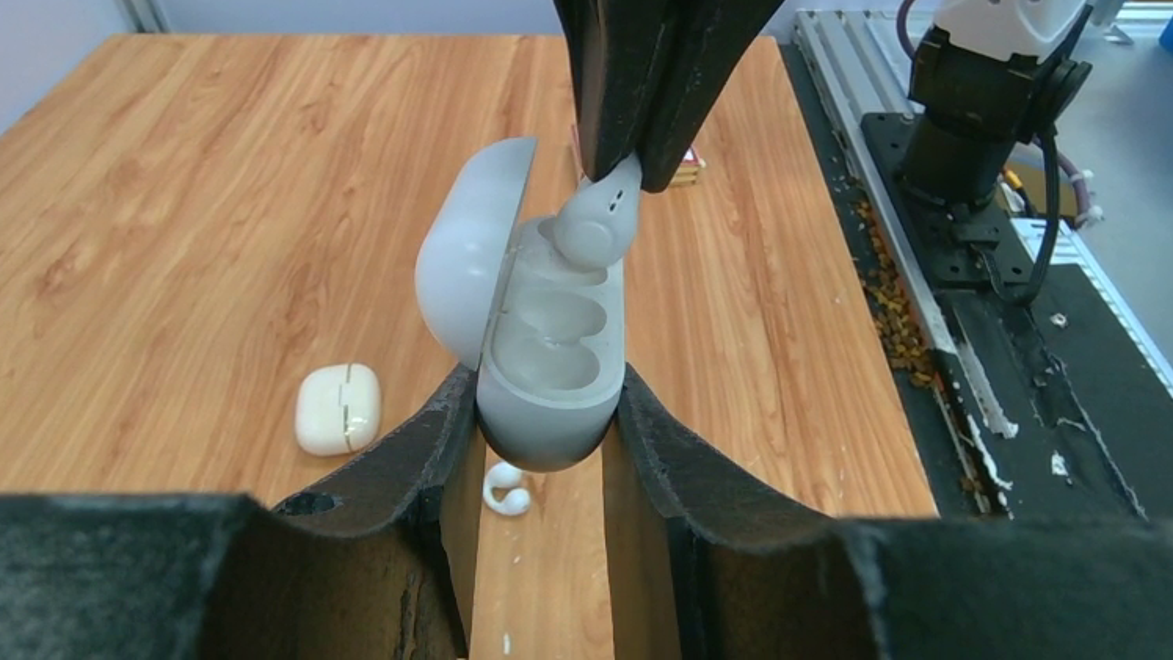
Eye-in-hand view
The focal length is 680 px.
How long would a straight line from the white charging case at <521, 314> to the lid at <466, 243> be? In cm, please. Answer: 2.1 centimeters
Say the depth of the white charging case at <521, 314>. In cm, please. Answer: 12.2 centimeters
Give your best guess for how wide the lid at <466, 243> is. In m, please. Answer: 0.013 meters
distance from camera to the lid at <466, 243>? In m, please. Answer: 0.107 meters
